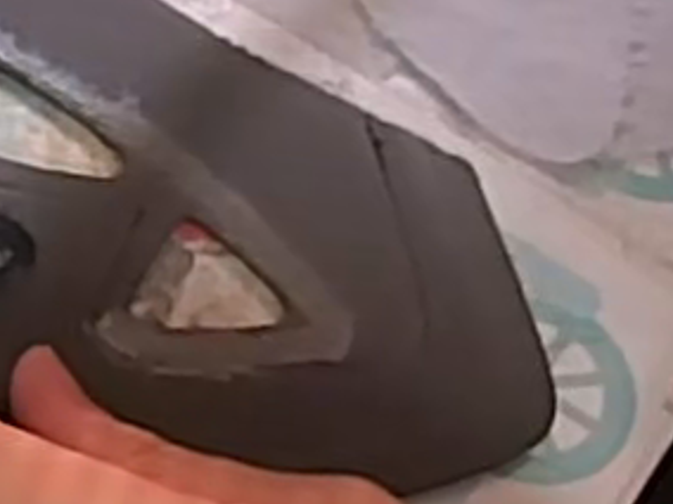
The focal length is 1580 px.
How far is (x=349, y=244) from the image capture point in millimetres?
331

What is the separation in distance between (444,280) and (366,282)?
1.6 cm

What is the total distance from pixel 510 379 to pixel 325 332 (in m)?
0.038

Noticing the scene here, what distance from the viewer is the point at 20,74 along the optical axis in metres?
0.339

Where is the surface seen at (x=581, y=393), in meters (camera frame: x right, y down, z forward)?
(0.049, 0.029, 0.329)

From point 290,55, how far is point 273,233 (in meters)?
0.046

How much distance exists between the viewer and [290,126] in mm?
341

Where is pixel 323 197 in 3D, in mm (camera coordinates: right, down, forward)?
(-3, -11, 334)

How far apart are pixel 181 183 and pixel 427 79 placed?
2.47 inches

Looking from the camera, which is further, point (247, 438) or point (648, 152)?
point (648, 152)

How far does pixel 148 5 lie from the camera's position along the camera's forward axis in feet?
1.158

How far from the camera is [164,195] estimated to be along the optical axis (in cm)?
33.1

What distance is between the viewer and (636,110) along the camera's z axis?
0.364 meters

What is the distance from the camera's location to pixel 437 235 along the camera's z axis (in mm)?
335

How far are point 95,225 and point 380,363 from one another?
0.064 meters

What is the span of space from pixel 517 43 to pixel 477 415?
94 millimetres

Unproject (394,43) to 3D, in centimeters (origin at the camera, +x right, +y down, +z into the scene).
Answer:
(1.2, -4.6, 36.1)

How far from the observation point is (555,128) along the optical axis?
0.358 m

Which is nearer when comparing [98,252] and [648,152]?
[98,252]

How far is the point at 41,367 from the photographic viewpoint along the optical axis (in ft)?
0.932
